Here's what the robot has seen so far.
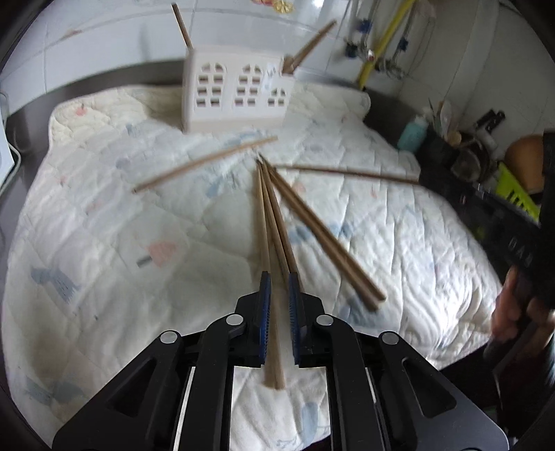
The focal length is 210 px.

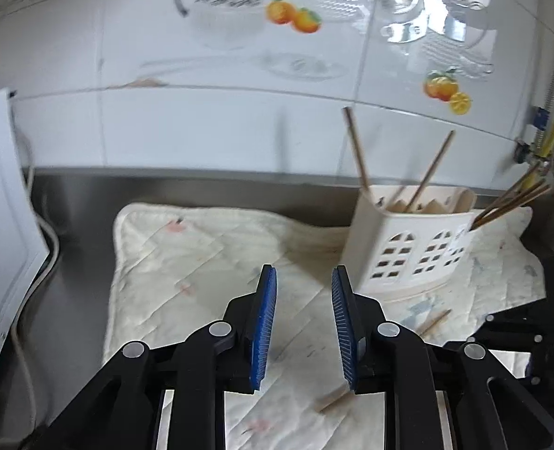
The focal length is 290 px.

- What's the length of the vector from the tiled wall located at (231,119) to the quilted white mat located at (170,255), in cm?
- 19.4 cm
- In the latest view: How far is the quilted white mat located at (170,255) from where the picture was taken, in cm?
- 37.1 cm
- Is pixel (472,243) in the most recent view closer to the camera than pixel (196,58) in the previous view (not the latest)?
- no
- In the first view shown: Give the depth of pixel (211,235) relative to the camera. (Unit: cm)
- 18.9 cm
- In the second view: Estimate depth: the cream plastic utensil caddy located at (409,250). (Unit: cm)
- 30.4 cm
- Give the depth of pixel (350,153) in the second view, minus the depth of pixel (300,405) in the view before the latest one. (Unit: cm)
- 26.6 cm
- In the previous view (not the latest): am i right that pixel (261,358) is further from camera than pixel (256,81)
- no
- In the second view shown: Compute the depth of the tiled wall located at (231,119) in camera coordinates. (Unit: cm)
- 33.3 cm
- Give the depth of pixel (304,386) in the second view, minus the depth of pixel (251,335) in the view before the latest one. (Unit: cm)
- 18.0 cm
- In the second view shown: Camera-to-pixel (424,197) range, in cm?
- 34.4 cm
